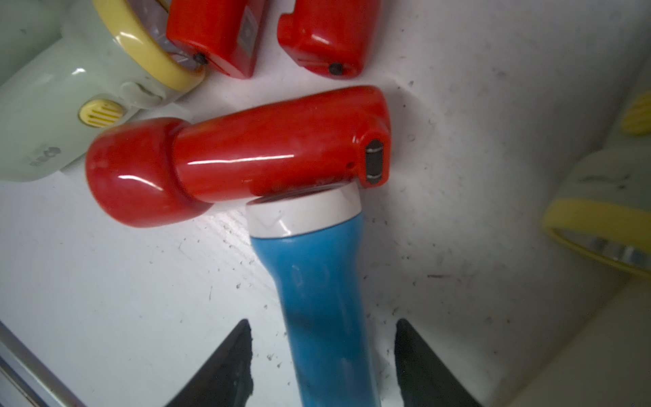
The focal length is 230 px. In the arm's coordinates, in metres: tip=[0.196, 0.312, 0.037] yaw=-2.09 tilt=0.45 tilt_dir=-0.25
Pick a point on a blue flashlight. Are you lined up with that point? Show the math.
Blue flashlight: pixel (316, 299)
Going straight down, the gripper lands at: (325, 331)
Error right in the image ≈ -0.001 m
Error up in the image ≈ 0.016 m
Image right, in the arm's axes = (cos(yaw), sin(yaw)) = (cos(-2.09), sin(-2.09)) = (-0.496, -0.868)
Image up, in the arm's axes = (-sin(yaw), cos(yaw)) = (0.868, -0.496)
Move = error right × image right + error up × image up = -0.001 × (-0.496, -0.868) + 0.016 × (0.868, -0.496) = (0.014, -0.007) m
New position = tip + move = (0.196, 0.312) + (0.014, -0.007) = (0.210, 0.305) m
Distance to move = √(0.014² + (-0.007)²) = 0.016 m
Lined up (within 0.02 m)? 0.016 < 0.02, so yes
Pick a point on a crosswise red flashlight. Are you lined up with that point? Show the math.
Crosswise red flashlight: pixel (245, 154)
Going straight down, the gripper lands at: (325, 331)
Error right in the image ≈ -0.031 m
Error up in the image ≈ 0.068 m
Image right, in the arm's axes = (cos(yaw), sin(yaw)) = (cos(-2.09), sin(-2.09)) = (-0.496, -0.868)
Image up, in the arm's axes = (-sin(yaw), cos(yaw)) = (0.868, -0.496)
Move = error right × image right + error up × image up = -0.031 × (-0.496, -0.868) + 0.068 × (0.868, -0.496) = (0.074, -0.007) m
New position = tip + move = (0.196, 0.312) + (0.074, -0.007) = (0.270, 0.305) m
Distance to move = √(0.074² + (-0.007)²) = 0.074 m
Lined up (within 0.02 m)? 0.074 ≥ 0.02, so no
